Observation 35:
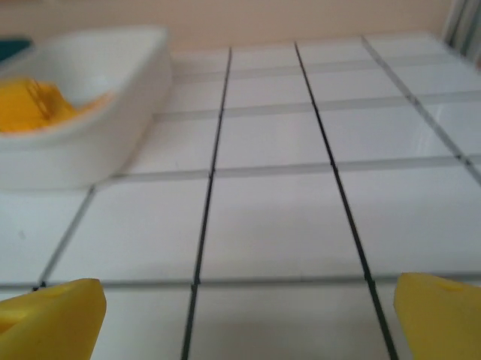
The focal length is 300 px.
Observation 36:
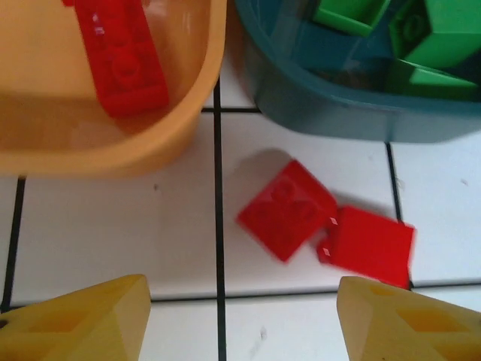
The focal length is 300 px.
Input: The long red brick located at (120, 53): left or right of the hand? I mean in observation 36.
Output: left
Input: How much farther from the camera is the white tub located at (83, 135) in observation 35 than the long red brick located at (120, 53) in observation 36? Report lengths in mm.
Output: 64 millimetres
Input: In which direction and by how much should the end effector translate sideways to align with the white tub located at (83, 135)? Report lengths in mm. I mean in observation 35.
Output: 113 millimetres left
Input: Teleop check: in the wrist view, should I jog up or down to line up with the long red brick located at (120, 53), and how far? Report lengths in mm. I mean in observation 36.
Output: 65 millimetres up
